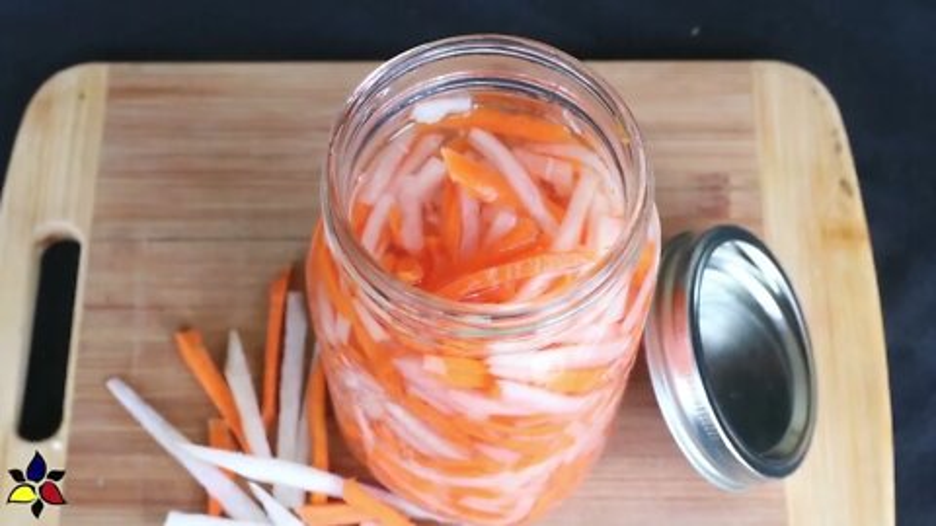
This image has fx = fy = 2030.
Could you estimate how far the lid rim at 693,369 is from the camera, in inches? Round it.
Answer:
26 inches
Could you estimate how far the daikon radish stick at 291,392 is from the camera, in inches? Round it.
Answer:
26 inches
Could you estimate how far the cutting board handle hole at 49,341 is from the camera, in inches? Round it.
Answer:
28 inches
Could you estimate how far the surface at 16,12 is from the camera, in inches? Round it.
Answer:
31 inches
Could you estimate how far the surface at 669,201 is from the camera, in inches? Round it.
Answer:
28 inches
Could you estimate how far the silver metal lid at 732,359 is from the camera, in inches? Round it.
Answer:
27 inches
